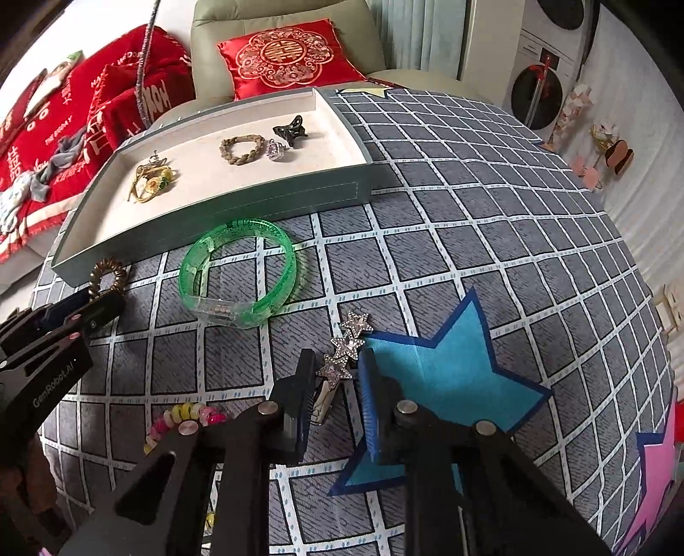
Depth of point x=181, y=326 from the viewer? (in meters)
about 0.139 m

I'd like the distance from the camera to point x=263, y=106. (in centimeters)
about 26.1 cm

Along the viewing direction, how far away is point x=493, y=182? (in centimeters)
about 20.6 cm

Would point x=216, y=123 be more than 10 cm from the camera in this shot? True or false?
true

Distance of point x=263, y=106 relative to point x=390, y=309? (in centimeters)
about 29.5 cm

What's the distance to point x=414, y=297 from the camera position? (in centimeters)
about 14.6 cm

